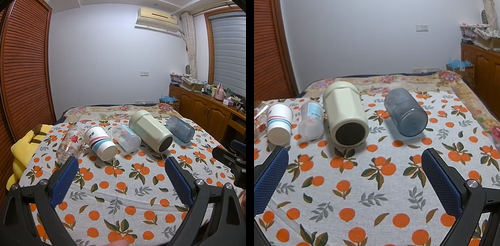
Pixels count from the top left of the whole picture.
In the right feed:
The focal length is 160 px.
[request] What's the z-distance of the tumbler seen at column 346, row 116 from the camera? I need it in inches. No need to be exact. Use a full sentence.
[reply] From the viewpoint of this photo, the tumbler seen at column 346, row 116 is 10 inches away.
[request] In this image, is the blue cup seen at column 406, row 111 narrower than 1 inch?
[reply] no
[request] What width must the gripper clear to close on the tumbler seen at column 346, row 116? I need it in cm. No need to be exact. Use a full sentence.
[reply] The breadth of the tumbler seen at column 346, row 116 is about 7 centimetres.
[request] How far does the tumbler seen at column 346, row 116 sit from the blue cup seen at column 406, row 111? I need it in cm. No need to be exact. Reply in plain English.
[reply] Straight-line distance, the blue cup seen at column 406, row 111 to the tumbler seen at column 346, row 116: 11 centimetres.
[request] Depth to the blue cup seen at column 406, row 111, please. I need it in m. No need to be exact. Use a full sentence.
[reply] Looking through the camera, the blue cup seen at column 406, row 111 is about 0.28 metres away.
